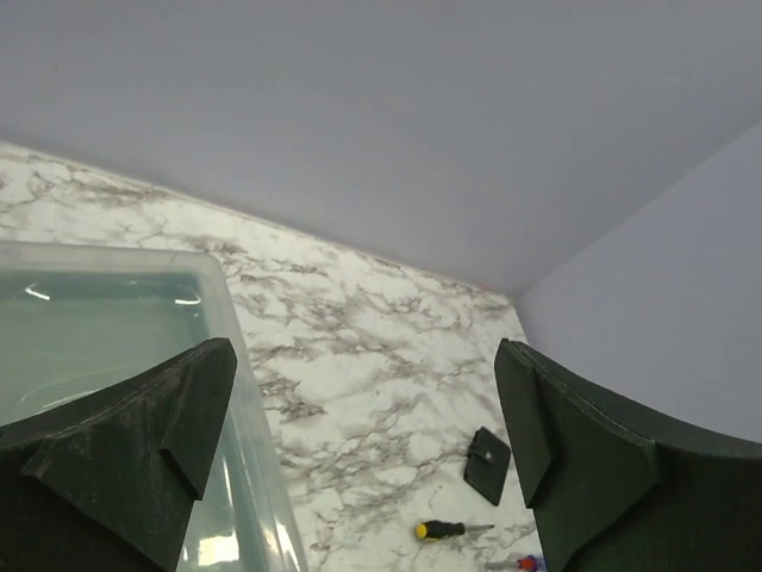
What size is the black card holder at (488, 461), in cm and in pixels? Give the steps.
True size ≈ 10.3 cm
Opposite edges: (479, 493), (493, 435)
Size in the image = √((493 − 479)² + (493 − 435)²) = 60 px
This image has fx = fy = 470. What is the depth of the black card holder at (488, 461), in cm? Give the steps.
Depth = focal length × true size ÷ size in the image = 470 × 10.3 ÷ 60 = 80.7 cm
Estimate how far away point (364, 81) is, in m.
0.622
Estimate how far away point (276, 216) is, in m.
0.797
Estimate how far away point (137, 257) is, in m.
0.374
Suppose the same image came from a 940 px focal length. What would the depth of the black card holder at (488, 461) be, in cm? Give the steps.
Depth = focal length × true size ÷ size in the image = 940 × 10.3 ÷ 60 = 161.4 cm
